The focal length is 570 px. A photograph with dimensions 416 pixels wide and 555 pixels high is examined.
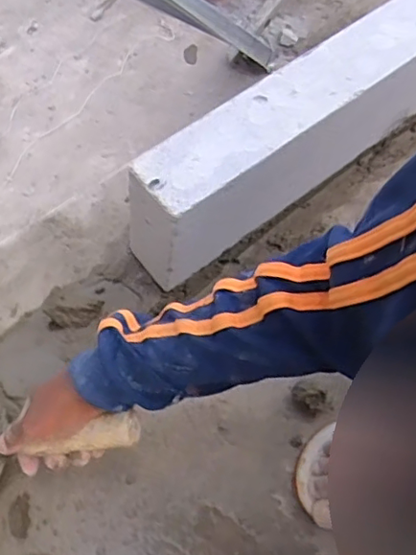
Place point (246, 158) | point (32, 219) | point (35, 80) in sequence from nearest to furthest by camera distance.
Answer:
1. point (246, 158)
2. point (32, 219)
3. point (35, 80)

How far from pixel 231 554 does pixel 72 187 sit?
0.479 metres

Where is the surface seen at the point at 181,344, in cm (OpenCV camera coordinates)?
(-2.3, 5.1, 45.5)

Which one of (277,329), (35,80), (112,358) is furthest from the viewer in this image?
(35,80)

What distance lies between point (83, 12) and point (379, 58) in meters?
0.520

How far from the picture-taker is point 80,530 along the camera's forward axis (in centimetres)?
60.3

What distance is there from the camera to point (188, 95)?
33.43 inches

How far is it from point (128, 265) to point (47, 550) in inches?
12.56

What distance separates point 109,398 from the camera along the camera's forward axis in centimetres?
50.1

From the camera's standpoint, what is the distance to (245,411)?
0.675 metres

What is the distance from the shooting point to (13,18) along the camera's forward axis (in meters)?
0.878

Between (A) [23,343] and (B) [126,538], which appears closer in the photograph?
(B) [126,538]

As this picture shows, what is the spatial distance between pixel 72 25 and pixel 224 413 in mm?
656

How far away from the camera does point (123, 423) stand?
0.515 meters

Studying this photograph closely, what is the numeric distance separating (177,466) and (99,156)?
42.3 centimetres

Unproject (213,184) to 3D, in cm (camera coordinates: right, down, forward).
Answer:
(0.3, -8.9, 53.3)

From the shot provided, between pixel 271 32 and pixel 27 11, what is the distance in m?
0.410

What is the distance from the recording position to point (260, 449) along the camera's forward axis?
0.662 metres

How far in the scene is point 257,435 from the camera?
667mm

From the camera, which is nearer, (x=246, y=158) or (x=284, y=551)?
(x=246, y=158)

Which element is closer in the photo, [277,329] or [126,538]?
[277,329]

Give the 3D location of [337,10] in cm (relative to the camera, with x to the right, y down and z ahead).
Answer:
(21.9, -45.9, 95.9)

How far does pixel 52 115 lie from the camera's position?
2.646 ft
